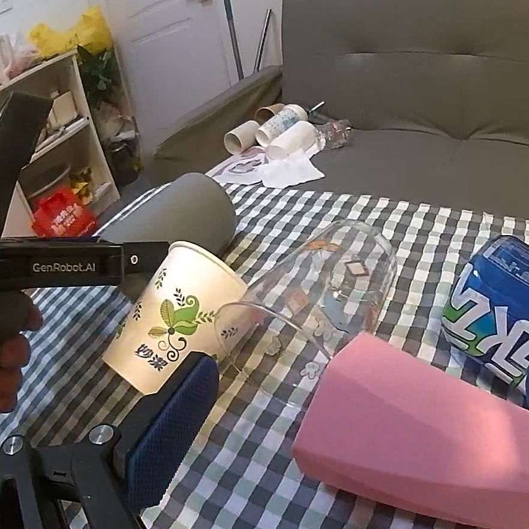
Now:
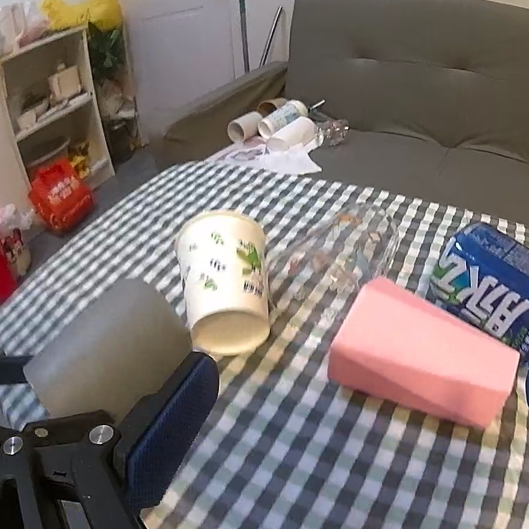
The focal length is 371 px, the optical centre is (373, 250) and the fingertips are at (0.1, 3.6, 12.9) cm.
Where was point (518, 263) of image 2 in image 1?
out of view
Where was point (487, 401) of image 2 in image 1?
[521, 502]
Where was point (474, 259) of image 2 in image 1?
[500, 295]
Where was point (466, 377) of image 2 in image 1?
[489, 473]
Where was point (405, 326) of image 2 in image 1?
[401, 406]
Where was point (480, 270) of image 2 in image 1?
[509, 312]
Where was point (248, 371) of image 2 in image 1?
[212, 451]
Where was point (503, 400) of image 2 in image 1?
out of view
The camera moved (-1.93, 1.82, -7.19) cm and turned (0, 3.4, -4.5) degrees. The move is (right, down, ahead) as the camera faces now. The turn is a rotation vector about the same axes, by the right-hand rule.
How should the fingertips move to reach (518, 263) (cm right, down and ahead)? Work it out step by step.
In image 1: out of view, so can't triangulate
Depth by eye ≈ 22.4 cm
Right of the camera ≈ 9.2 cm
Down from the camera ≈ 0.9 cm
Offset = (right, down, depth) − fingertips = (9.2, 0.9, 22.4) − (0.1, 3.6, 12.9) = (9.1, -2.7, 9.5) cm
Is that point where the fingertips would close? no
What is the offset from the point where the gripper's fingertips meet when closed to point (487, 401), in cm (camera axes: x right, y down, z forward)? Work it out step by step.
In image 1: (521, 502)
Lens distortion: too large to triangulate
Depth by eye ≈ 17.7 cm
Right of the camera ≈ 6.0 cm
Down from the camera ≈ 8.0 cm
Offset = (right, down, depth) − fingertips = (6.0, 8.0, 17.7) − (0.1, 3.6, 12.9) = (5.9, 4.4, 4.8) cm
Is that point where the fingertips would close? no
